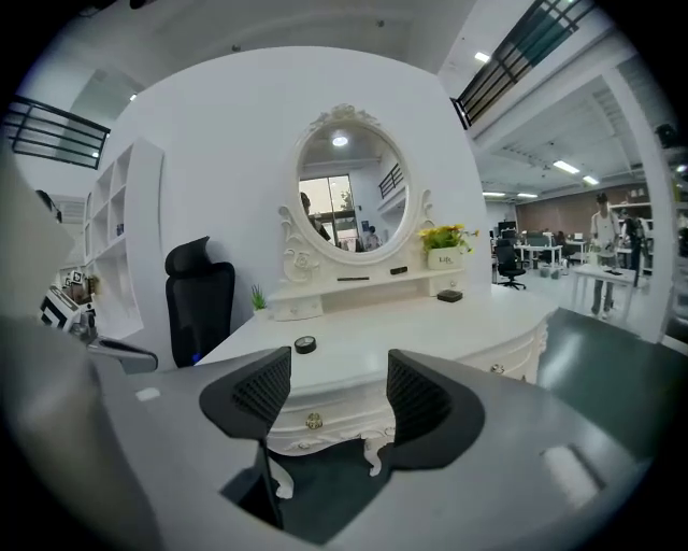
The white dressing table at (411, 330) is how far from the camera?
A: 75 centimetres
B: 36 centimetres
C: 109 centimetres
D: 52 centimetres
B
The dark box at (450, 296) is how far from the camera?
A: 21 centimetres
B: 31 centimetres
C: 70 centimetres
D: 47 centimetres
D
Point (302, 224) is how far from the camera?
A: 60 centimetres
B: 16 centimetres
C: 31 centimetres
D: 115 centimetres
A
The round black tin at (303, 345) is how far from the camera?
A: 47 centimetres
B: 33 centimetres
B
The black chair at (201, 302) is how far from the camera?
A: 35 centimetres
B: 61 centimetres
B
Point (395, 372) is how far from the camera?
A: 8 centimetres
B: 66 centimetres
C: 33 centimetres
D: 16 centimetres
A
